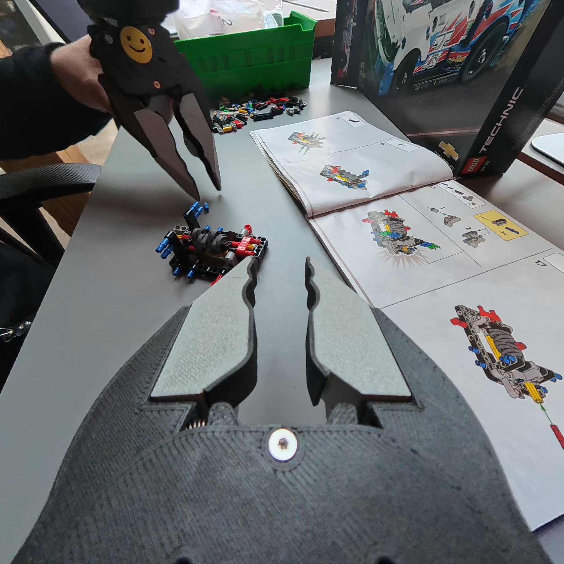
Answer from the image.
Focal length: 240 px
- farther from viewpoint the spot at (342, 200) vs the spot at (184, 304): the spot at (342, 200)
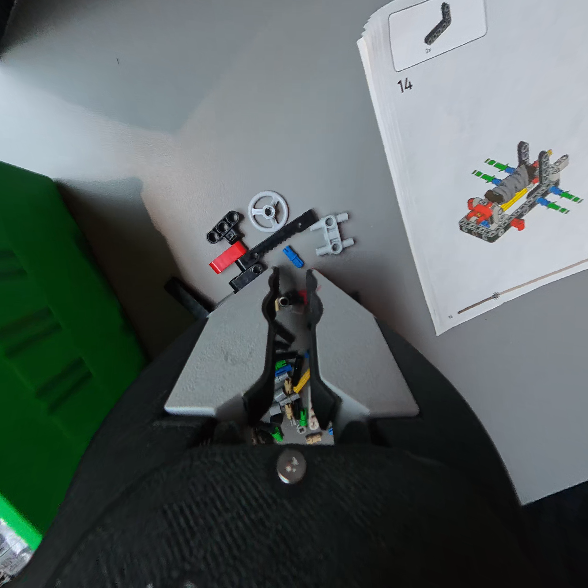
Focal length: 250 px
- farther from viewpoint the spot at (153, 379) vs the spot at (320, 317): the spot at (320, 317)
